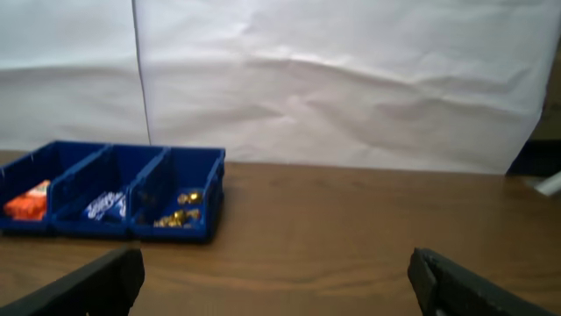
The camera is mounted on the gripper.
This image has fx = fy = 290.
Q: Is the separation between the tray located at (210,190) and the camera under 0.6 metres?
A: Yes.
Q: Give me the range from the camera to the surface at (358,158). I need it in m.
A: Close to 0.627 metres.
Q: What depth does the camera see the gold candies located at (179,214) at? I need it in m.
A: Looks like 0.416 metres.
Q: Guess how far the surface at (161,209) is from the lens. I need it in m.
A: Looks like 0.439 metres.
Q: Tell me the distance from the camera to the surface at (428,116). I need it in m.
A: Roughly 0.588 metres.
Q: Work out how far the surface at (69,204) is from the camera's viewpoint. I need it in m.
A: 0.382 metres from the camera.
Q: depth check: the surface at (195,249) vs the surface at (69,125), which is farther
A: The surface at (69,125).
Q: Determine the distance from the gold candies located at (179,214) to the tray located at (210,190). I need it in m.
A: Best guess: 0.070 metres.
